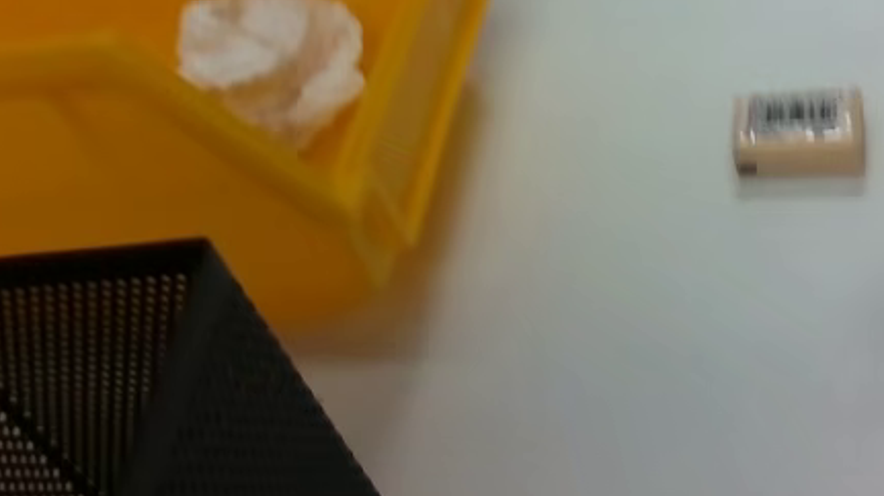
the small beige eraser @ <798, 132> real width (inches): 1.3
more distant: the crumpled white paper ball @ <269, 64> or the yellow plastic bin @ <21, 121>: crumpled white paper ball
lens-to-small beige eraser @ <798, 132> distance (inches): 12.8
